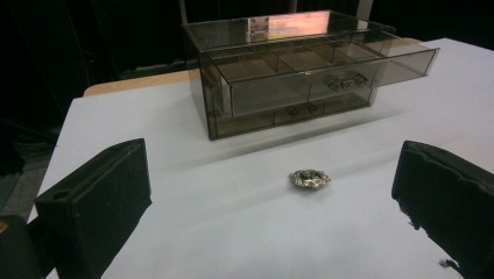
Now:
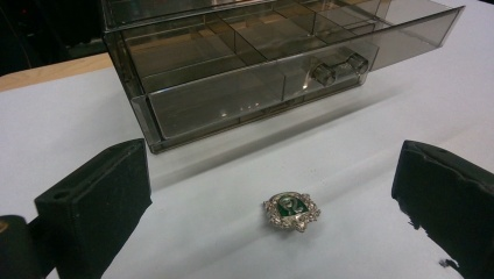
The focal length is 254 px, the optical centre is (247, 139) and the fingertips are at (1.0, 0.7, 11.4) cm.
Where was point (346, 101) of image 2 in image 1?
[357, 116]
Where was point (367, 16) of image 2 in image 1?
[374, 53]
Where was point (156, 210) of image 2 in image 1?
[212, 175]
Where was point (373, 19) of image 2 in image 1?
[378, 55]
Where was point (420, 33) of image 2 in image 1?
[407, 64]
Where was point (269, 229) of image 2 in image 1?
[293, 190]
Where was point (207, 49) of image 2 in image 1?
[257, 69]
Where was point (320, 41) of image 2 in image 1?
[335, 65]
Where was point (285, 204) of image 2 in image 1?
[305, 174]
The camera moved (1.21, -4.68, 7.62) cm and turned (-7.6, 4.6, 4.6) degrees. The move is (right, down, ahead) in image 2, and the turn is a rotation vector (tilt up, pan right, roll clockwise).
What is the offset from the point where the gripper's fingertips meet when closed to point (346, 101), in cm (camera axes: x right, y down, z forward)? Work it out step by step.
In image 1: (357, 116)
Lens distortion: small
Corrected for the turn = (357, 116) rotated by (7.6, -4.6, -4.6) degrees = (332, 75)
Parallax in y = 75 − 101 = -26 px
Pixels from centre = 75 − 139 = -64 px
Depth = (focal length × move down − pixels from centre × move ahead) ÷ parallax = (254 × (-4.68) − (-64) × 7.62) ÷ (-26) = (-1188.72 − (-487.68)) ÷ (-26) = -701.04 ÷ (-26) = 27.0 cm
Right of the camera = (x − centre x) × depth ÷ focal length = (346 − 247) × 27.0 ÷ 254 = 10.5 cm
Down from the camera = (y − centre y) × depth ÷ focal length = (101 − 139) × 27.0 ÷ 254 = -4.0 cm
From the fingertips = (right, down, depth) − fingertips = (10.5, -4.0, 27.0) − (1.0, 0.7, 11.4) = (9.5, -4.7, 15.6) cm
Between the fingers? no
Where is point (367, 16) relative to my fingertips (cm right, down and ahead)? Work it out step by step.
In image 1: (374, 53)
Lens distortion: small
Corrected for the turn = (374, 53) rotated by (7.6, -4.6, -4.6) degrees = (347, 8)
Parallax in x = 347 − 367 = -20 px
Pixels from centre = 347 − 247 = 100 px
Depth = (focal length × move right − pixels from centre × move ahead) ÷ parallax = (254 × 1.21 − 100 × 7.62) ÷ (-20) = (307.34 − 762) ÷ (-20) = -454.66 ÷ (-20) = 22.7 cm
Right of the camera ≈ 10.9 cm
Down from the camera ≈ -11.2 cm
From the fingertips = (right, down, depth) − fingertips = (10.9, -11.2, 22.7) − (1.0, 0.7, 11.4) = (9.9, -11.9, 11.3) cm
Between the fingers? no
